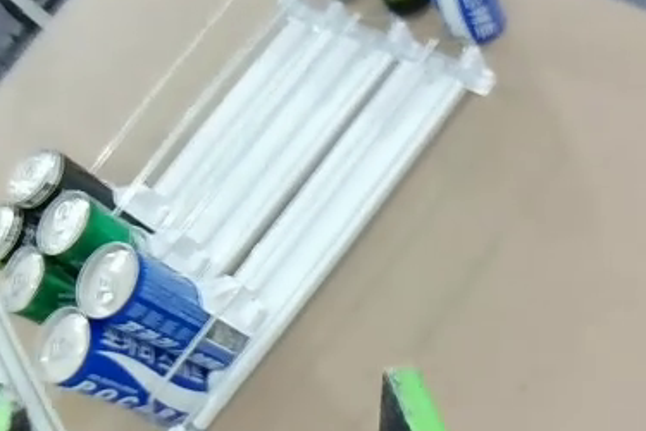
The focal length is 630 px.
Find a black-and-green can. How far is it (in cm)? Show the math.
Position in the image: (76, 224)
Opposite edges: (65, 268), (104, 209)
Span in the image = √((104 − 65)² + (268 − 209)²) = 71 px
Physical span ≈ 5.1 cm
Distance = focal length × physical span / span in the image = 630 × 5.1 / 71 = 45.3 cm
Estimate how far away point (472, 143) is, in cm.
45.3
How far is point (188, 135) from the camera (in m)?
0.631
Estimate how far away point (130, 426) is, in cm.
51.3
